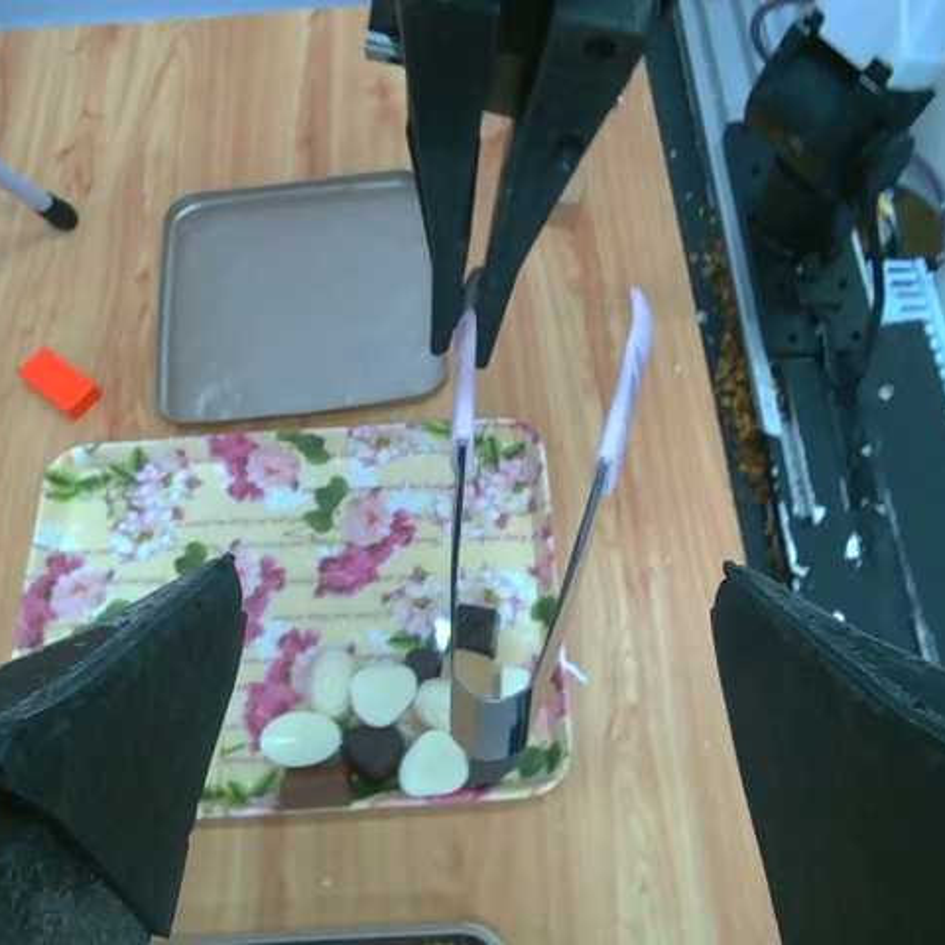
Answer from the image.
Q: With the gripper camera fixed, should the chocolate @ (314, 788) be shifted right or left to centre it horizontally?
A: right
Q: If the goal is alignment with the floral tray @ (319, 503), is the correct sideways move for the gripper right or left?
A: left
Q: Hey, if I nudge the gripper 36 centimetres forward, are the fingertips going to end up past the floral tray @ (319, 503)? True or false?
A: true
